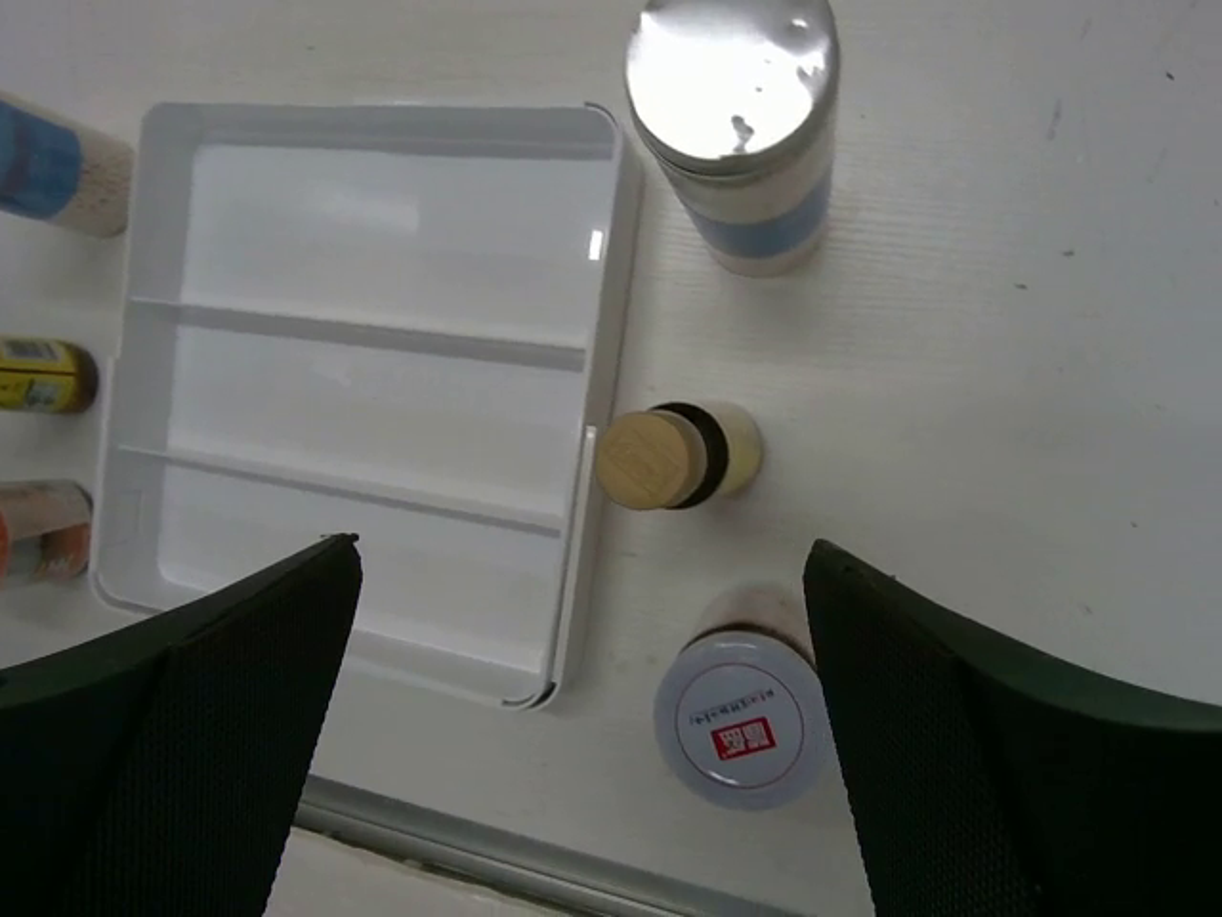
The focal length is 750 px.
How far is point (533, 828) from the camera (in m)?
0.39
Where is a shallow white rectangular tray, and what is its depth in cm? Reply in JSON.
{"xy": [371, 348], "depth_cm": 39.3}
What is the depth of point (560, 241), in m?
0.36
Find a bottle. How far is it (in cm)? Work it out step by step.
Pixel: (48, 377)
Edge pixels: (49, 341), (49, 411)
Span in pixels = 411 − 341 = 70 px
Physical span ≈ 4.1 cm
Distance from the camera = focal length × physical span / span in pixels = 750 × 4.1 / 70 = 43.9 cm
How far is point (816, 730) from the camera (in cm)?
25.3
